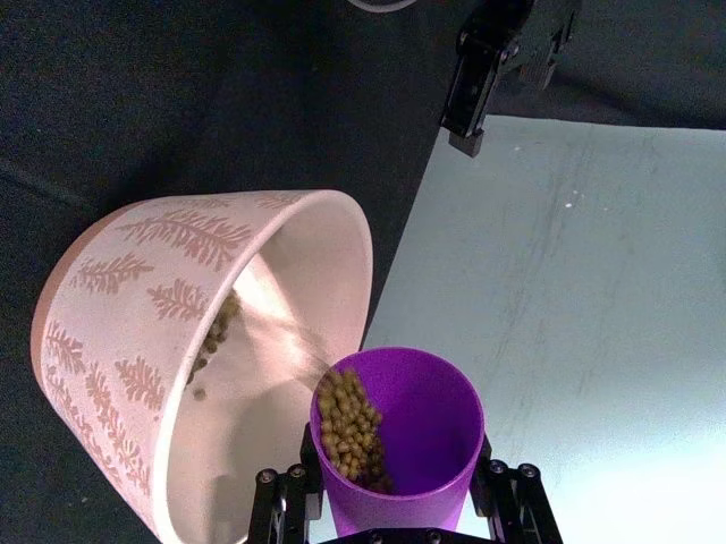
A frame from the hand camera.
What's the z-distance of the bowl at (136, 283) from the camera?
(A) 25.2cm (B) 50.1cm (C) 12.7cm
(C) 12.7cm
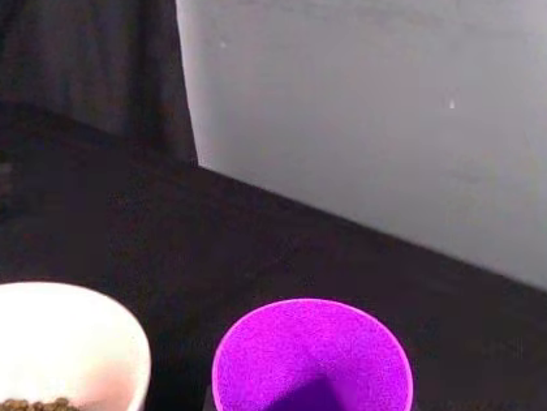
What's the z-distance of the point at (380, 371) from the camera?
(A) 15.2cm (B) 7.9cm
(A) 15.2cm
